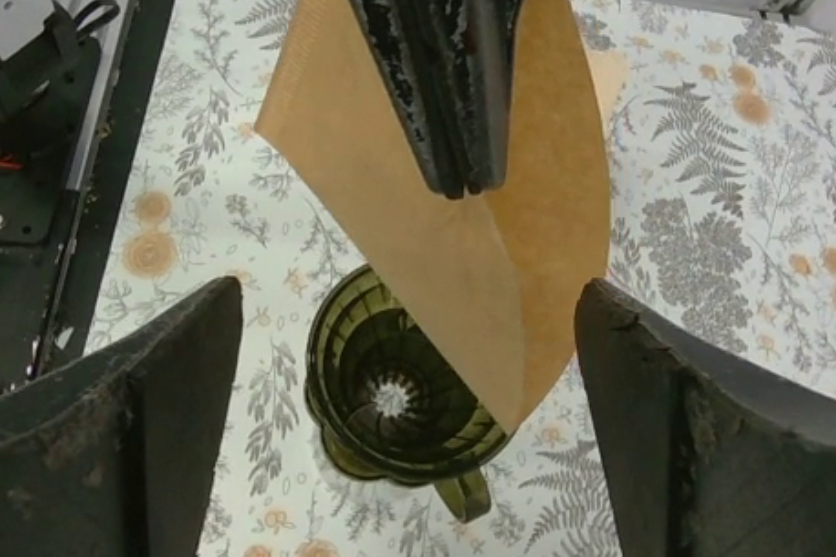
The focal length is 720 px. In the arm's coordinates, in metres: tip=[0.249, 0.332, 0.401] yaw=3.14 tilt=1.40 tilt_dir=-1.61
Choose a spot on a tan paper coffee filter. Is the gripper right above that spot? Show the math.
Tan paper coffee filter: at (490, 269)
Where the gripper would land: (406, 296)
Offset right in the picture ≈ 0.018 m
Offset up in the picture ≈ 0.006 m
Picture right, in the arm's axes = (cos(yaw), sin(yaw)) = (cos(3.14), sin(3.14)) = (-1.000, 0.002)
Picture up, in the arm's axes = (-sin(yaw), cos(yaw)) = (-0.002, -1.000)
Move = offset right × picture right + offset up × picture up = 0.018 × (-1.000, 0.002) + 0.006 × (-0.002, -1.000) = (-0.018, -0.006) m
Goal = tip + move = (0.249, 0.332) + (-0.018, -0.006) = (0.231, 0.326) m
Distance to move = √((-0.018)² + (-0.006)²) = 0.019 m
Lined up (within 0.02 m)? 0.019 < 0.02, so yes
